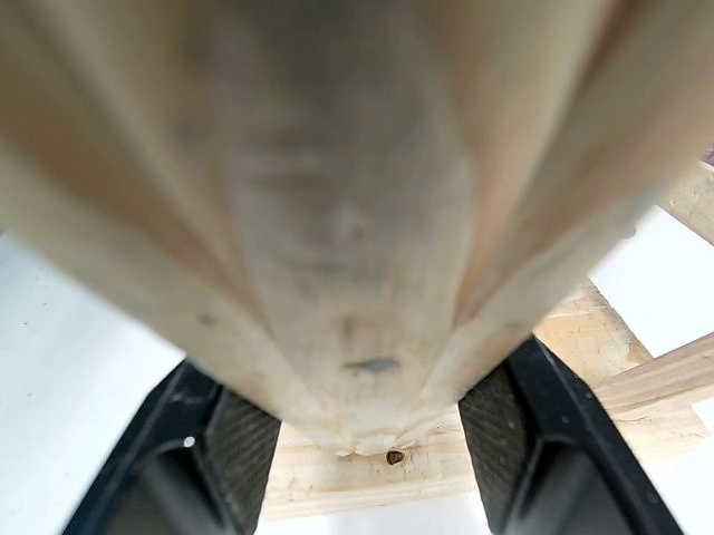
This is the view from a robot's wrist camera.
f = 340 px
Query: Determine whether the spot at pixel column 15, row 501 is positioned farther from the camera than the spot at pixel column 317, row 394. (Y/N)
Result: Y
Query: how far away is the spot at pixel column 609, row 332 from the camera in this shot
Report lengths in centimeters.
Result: 20.5 cm
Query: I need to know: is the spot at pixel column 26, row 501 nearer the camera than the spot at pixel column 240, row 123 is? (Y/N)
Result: N
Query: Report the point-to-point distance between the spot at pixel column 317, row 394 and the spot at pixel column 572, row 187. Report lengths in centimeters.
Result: 5.4 cm
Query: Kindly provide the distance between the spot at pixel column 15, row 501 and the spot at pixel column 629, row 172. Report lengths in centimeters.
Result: 26.3 cm
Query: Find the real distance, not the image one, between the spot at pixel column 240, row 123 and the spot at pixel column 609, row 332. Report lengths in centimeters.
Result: 23.8 cm
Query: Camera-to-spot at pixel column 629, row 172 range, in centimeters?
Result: 4.4 cm
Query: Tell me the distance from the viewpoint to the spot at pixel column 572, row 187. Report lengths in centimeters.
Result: 4.4 cm
